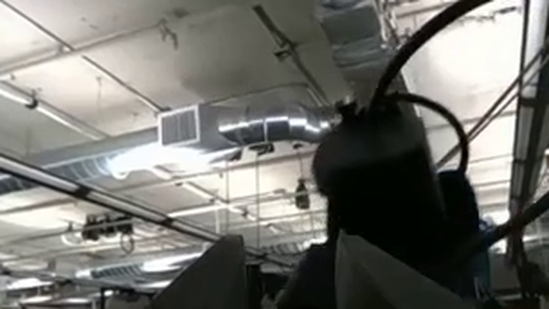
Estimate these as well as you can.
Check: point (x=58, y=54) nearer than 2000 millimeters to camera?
No.
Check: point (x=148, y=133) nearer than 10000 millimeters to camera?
Yes.
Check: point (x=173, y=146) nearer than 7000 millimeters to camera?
Yes.
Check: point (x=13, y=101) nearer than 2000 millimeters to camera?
No.
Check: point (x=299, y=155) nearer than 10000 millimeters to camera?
Yes.
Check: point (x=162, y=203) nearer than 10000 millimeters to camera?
Yes.
